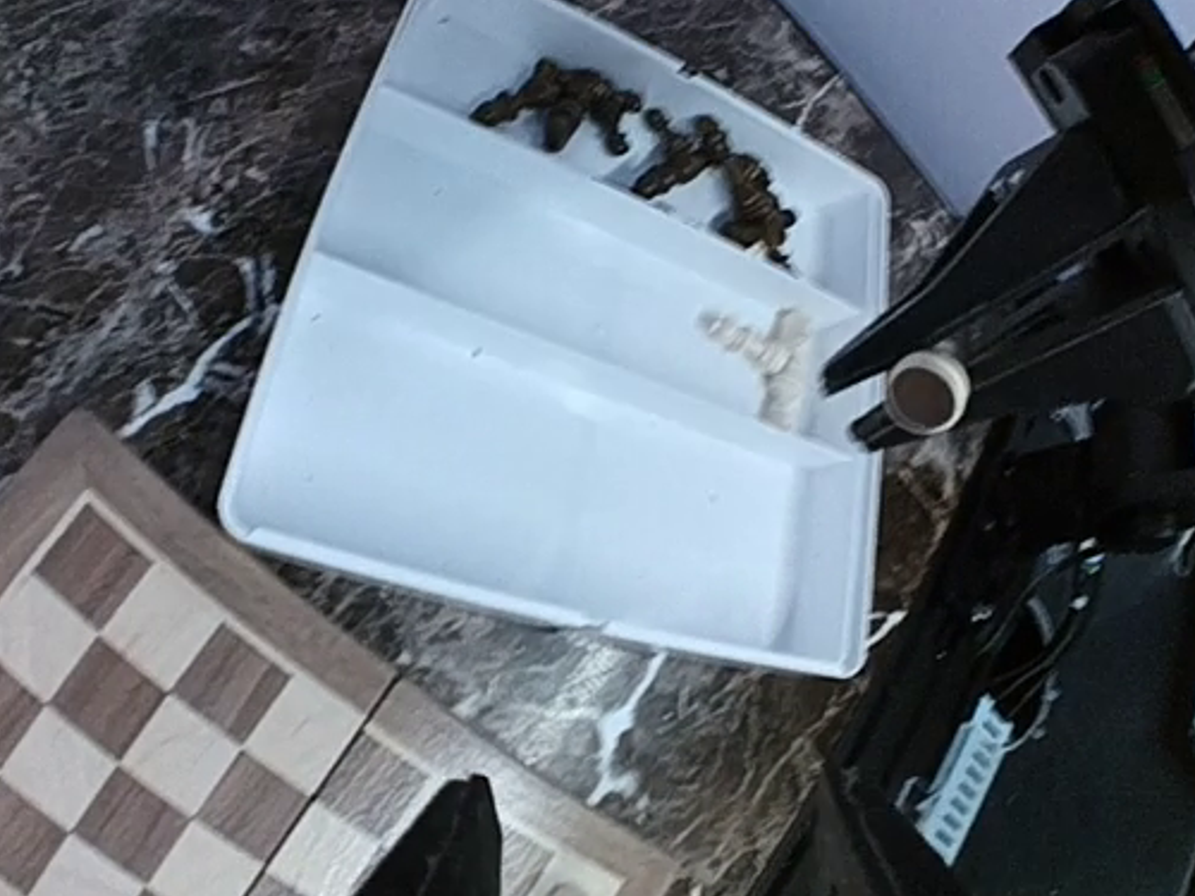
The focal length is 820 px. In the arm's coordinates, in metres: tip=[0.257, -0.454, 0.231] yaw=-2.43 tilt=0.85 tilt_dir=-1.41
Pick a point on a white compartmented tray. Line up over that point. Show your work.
White compartmented tray: pixel (500, 421)
Going straight down, the gripper lands at: (360, 679)
Gap right in the picture ~ 0.058 m
Gap up in the picture ~ 0.101 m
Picture right, in the arm's axes = (cos(yaw), sin(yaw)) = (cos(-2.43), sin(-2.43)) = (-0.757, -0.653)
Picture up, in the arm's axes = (-sin(yaw), cos(yaw)) = (0.653, -0.757)
Move = gap right * picture right + gap up * picture up = 0.058 * (-0.757, -0.653) + 0.101 * (0.653, -0.757) = (0.022, -0.114) m
Goal = tip + move = (0.257, -0.454) + (0.022, -0.114) = (0.279, -0.568) m
Length of the move = sqrt(0.022**2 + (-0.114)**2) = 0.116 m
Lined up already (within 0.02 m)? 0.116 >= 0.02, so no
